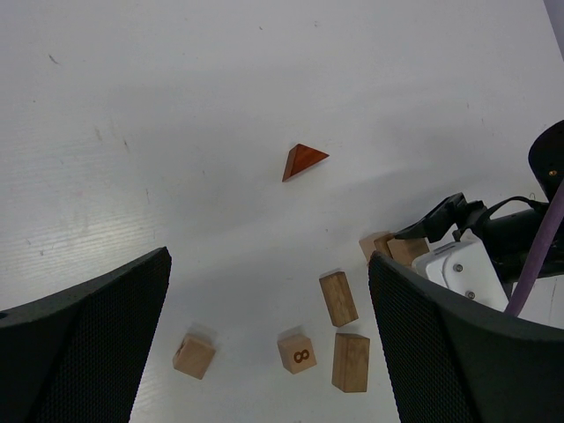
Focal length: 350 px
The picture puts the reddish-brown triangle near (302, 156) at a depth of 0.401 meters.
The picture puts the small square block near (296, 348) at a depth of 0.368 meters.
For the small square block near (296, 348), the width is 0.035 meters.
